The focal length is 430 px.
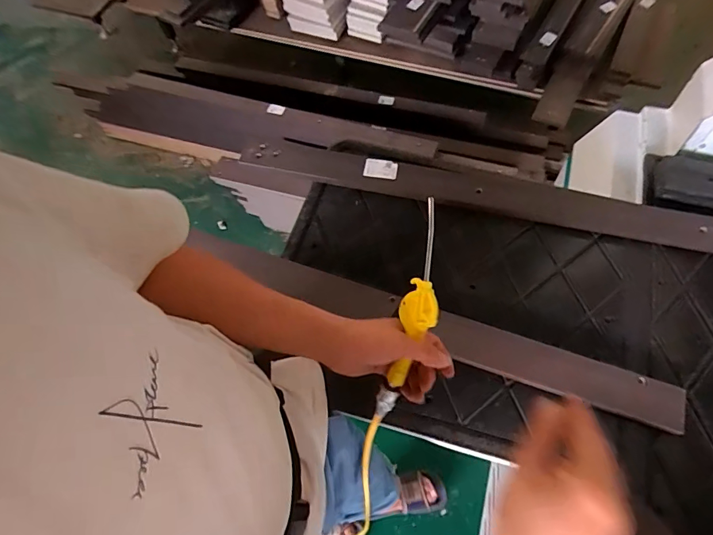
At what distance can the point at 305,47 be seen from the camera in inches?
72.61

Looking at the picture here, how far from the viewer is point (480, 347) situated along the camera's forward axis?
64.3cm

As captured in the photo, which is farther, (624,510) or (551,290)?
(551,290)

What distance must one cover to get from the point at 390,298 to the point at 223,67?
157.2 centimetres

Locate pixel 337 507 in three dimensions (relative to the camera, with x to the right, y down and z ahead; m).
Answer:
(-0.029, 0.399, 0.713)

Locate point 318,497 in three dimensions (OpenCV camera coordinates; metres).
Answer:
(-0.040, 0.248, 0.464)

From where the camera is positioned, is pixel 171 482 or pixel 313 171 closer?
pixel 171 482

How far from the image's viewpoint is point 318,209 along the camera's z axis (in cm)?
77.2

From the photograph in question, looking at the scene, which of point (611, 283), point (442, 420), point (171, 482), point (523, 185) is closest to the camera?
point (171, 482)

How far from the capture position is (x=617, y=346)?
2.107 ft

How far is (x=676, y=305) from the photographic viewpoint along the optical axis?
0.66m

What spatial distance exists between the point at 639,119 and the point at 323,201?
0.68 metres

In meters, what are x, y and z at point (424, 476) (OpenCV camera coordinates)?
(0.212, 0.637, 1.287)

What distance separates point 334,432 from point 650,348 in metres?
0.51

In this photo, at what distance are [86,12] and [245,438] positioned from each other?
261.0cm

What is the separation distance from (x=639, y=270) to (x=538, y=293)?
180 mm

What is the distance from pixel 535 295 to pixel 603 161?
382mm

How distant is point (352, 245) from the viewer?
752 millimetres

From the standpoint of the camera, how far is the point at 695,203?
2.310 feet

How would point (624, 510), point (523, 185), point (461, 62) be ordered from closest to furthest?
1. point (624, 510)
2. point (523, 185)
3. point (461, 62)

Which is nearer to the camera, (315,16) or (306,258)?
(306,258)

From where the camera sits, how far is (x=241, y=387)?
0.37 metres

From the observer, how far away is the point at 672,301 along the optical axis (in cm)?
65.8
